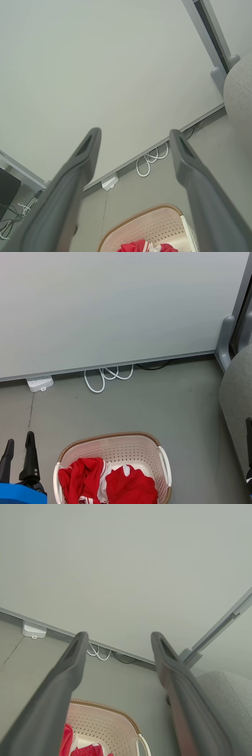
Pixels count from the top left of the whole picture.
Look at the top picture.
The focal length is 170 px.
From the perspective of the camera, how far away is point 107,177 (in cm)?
94.3

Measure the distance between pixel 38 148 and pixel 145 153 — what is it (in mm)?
495

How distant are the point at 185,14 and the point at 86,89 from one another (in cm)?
43.2

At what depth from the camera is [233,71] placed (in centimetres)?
38.2

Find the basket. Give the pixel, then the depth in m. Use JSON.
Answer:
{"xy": [148, 223], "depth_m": 0.504}

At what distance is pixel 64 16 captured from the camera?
541 millimetres

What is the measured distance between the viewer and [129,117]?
0.727 metres

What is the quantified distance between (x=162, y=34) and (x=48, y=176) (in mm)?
838

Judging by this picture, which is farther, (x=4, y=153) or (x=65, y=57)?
(x=4, y=153)

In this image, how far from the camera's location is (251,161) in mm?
541

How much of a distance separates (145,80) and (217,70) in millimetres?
277

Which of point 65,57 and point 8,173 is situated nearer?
point 65,57

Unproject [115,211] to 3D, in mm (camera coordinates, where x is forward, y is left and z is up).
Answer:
(776, 47, -390)

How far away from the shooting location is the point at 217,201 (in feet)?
0.193

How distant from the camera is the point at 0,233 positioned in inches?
54.47

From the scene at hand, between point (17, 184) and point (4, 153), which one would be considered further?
point (17, 184)

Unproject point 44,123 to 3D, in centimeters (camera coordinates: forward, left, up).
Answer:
(73.7, 34.4, 0.8)

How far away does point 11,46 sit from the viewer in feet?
1.919
